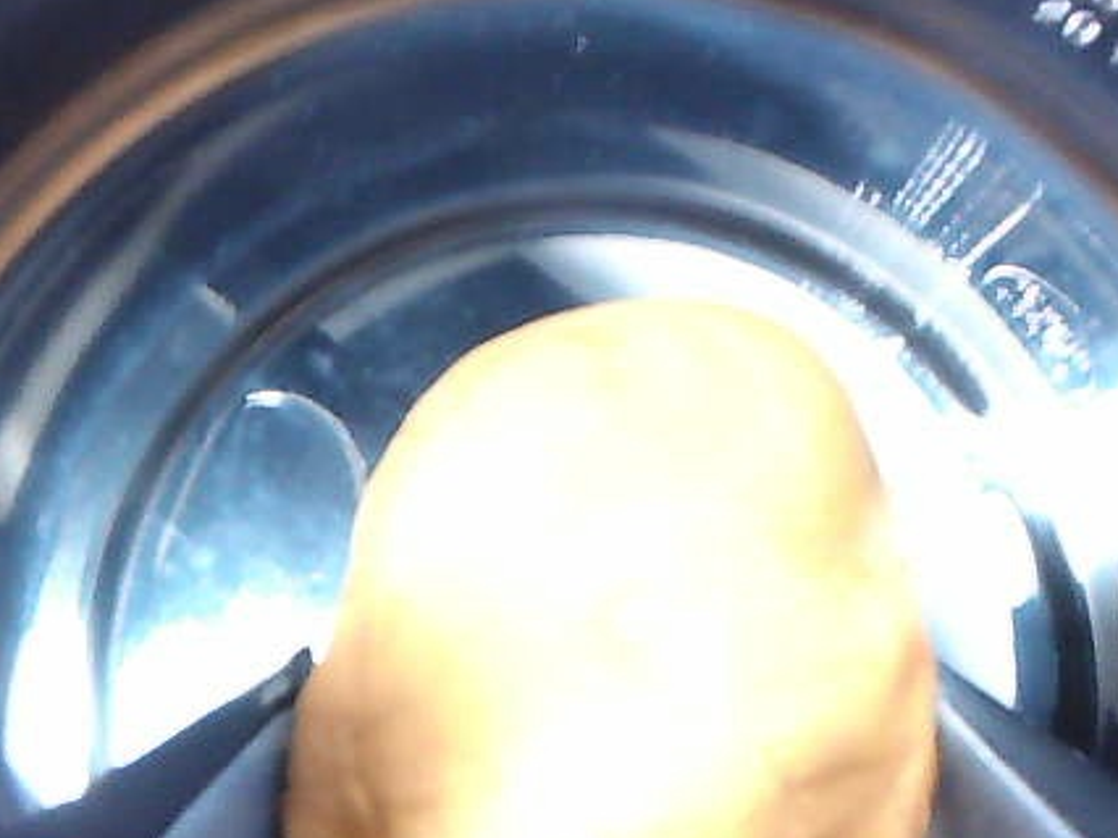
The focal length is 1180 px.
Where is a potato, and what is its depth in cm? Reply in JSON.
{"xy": [612, 692], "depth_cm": 9.3}
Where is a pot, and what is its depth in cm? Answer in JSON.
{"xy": [64, 348], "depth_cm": 15.7}
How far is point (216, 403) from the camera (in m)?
0.175
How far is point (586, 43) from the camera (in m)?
0.152
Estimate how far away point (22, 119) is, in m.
0.135
